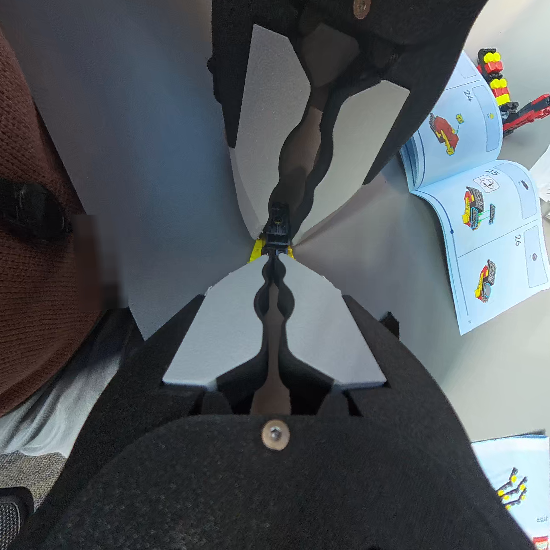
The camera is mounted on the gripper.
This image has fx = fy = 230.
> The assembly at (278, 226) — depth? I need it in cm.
The assembly at (278, 226) lies at roughly 14.5 cm from the camera.
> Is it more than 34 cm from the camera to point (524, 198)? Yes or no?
no
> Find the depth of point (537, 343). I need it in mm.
Looking through the camera, point (537, 343) is about 213 mm away.
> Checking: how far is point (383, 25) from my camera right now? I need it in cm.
Looking through the camera, point (383, 25) is about 8.0 cm away.
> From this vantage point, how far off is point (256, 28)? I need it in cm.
In camera coordinates, point (256, 28) has a depth of 8.0 cm.
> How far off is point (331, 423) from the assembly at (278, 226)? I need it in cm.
Measured point to point, the assembly at (278, 226) and point (331, 423) are 11.4 cm apart.
